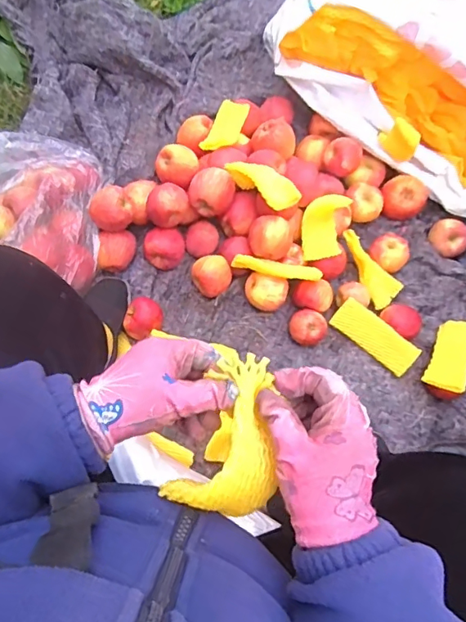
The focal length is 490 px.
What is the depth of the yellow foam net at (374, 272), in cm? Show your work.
Edge pixels: (342, 233), (398, 294)
Real span ≈ 15.5 cm
Span in the image = √((398 - 342)² + (294 - 233)²) = 83 px
Depth = focal length · real span / span in the image = 490 · 15.5 / 83 = 91.5 cm
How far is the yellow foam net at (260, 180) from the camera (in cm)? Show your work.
Edge pixels: (231, 162), (295, 205)
Real span ≈ 14.0 cm
Span in the image = √((295 - 231)² + (205 - 162)²) = 77 px
Depth = focal length · real span / span in the image = 490 · 14.0 / 77 = 89.1 cm
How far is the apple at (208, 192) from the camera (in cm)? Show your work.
Edge pixels: (212, 166), (212, 217)
Real span ≈ 9.4 cm
Span in the image = 217 - 166 = 51 px
Depth = focal length · real span / span in the image = 490 · 9.4 / 51 = 90.3 cm
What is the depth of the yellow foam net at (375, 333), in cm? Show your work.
Edge pixels: (338, 308), (411, 366)
Real span ≈ 16.8 cm
Span in the image = √((411 - 338)² + (366 - 308)²) = 93 px
Depth = focal length · real span / span in the image = 490 · 16.8 / 93 = 88.5 cm
